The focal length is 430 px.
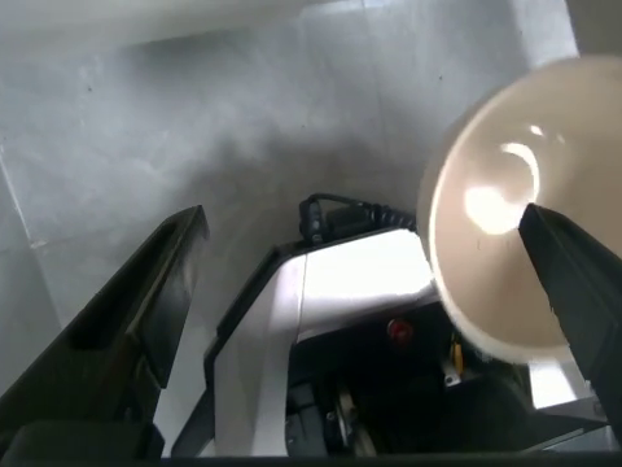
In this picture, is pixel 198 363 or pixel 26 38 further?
pixel 198 363

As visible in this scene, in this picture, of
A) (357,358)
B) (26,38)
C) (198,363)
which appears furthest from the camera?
(198,363)

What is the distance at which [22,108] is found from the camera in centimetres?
58.9

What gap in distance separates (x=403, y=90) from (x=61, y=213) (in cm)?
54.8

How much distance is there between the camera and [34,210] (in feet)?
2.022

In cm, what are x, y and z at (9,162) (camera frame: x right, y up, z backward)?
(-41.4, 9.7, -59.9)

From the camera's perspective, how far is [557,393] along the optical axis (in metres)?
0.485

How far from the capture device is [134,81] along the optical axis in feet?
1.990

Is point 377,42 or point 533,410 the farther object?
point 377,42

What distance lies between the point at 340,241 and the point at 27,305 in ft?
1.501

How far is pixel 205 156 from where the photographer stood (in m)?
0.640

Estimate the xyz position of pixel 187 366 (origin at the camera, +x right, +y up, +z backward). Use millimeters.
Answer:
(-205, -222, -709)

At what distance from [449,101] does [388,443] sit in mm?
522

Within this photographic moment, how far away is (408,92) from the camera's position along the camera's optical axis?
2.198 feet

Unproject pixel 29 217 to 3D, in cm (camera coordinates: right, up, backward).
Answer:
(-40.0, 2.3, -61.7)

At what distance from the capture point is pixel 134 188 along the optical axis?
63.3cm

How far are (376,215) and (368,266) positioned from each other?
0.184 ft

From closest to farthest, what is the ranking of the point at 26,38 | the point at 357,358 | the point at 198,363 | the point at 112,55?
the point at 26,38
the point at 357,358
the point at 112,55
the point at 198,363

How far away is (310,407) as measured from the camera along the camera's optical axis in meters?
0.503

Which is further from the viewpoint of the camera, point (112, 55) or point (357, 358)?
point (112, 55)

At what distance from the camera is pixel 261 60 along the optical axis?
0.629m

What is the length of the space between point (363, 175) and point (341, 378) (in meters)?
0.325

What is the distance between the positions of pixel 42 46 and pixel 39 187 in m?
0.245
